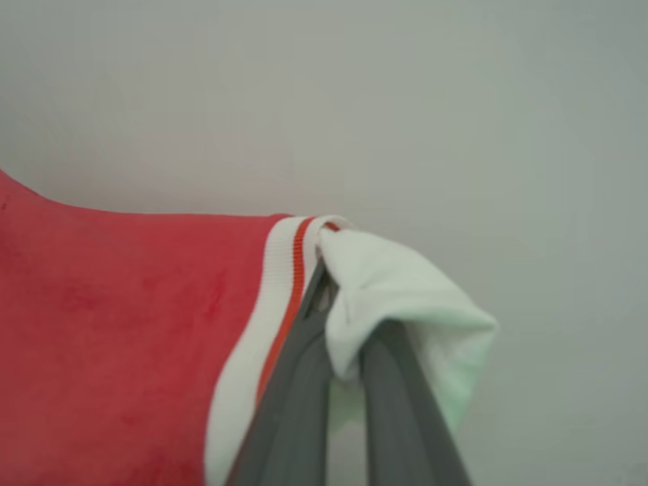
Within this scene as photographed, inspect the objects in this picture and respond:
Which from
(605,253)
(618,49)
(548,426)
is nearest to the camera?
(618,49)

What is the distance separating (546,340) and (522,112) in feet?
0.641

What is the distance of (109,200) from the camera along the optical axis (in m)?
0.340

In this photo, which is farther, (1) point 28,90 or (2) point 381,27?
(1) point 28,90

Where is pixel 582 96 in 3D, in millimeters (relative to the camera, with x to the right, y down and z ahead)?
(181, -103, 256)

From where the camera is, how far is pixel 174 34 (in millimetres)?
282

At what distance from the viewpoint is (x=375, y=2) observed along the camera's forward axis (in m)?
0.257

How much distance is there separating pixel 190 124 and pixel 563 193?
292 mm

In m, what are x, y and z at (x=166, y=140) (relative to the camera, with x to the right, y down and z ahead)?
(-0.126, -0.083, 0.311)

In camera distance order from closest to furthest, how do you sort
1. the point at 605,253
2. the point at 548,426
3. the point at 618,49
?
1. the point at 618,49
2. the point at 605,253
3. the point at 548,426

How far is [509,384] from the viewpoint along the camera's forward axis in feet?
1.139

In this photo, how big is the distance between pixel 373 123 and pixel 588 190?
171 millimetres

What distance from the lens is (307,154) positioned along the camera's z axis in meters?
0.299

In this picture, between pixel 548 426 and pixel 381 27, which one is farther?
pixel 548 426

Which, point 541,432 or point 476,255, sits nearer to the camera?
point 476,255

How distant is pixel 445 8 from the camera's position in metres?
0.253

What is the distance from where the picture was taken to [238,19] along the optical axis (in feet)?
0.894

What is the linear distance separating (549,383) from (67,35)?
49.7cm

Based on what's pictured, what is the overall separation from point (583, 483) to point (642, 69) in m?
0.399

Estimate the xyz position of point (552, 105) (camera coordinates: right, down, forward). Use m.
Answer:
(0.162, -0.098, 0.261)

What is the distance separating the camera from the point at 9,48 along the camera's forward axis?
0.998 ft

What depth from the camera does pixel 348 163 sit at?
0.297 metres

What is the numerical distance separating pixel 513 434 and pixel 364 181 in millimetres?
293
